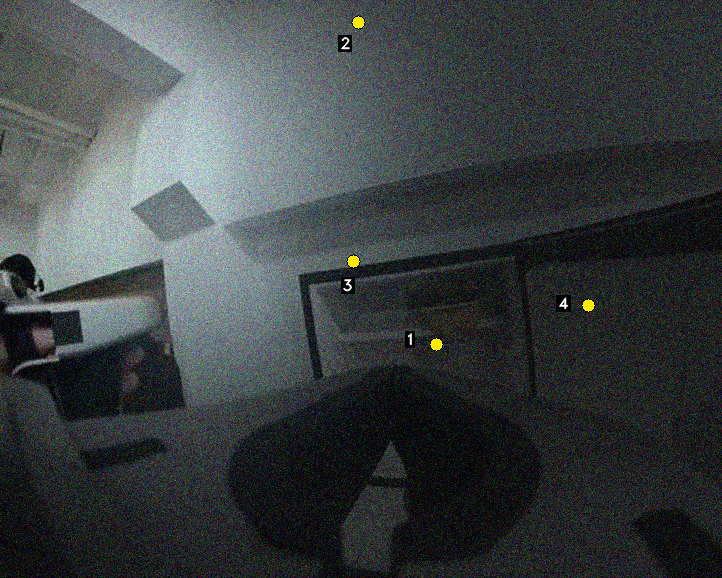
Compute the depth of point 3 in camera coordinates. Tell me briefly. I'd estimate 92.3 centimetres.
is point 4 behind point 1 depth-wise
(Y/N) N.
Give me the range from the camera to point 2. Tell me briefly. It's 67.5 centimetres away.
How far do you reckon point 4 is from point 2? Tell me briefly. It's about 116.9 centimetres.
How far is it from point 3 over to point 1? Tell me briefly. Looks like 43.8 centimetres.
